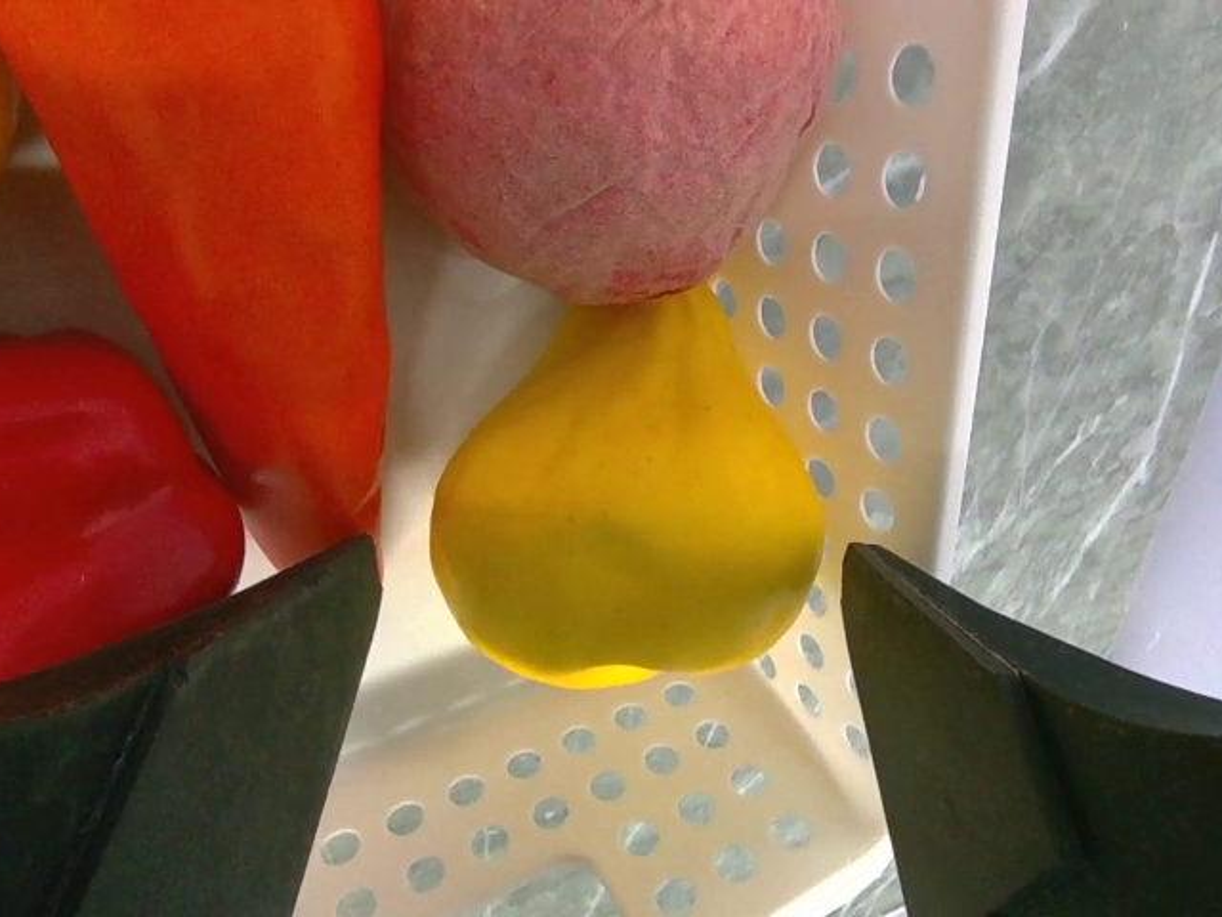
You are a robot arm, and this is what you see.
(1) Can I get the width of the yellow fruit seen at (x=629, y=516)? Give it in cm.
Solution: Maybe 6.7 cm.
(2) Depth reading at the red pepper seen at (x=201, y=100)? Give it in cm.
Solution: About 9.0 cm.
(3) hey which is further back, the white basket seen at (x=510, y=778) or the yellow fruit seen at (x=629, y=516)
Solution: The white basket, it's more distant.
